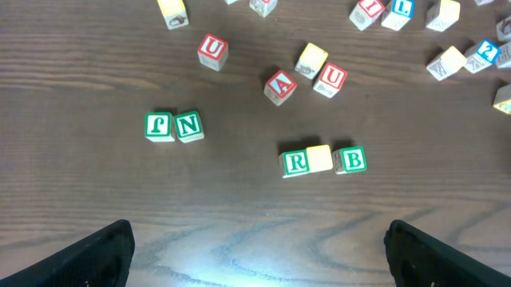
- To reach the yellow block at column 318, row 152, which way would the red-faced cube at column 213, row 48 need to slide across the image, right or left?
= right
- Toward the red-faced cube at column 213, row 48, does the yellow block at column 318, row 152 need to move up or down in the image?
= up
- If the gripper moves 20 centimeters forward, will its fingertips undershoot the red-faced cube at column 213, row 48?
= yep
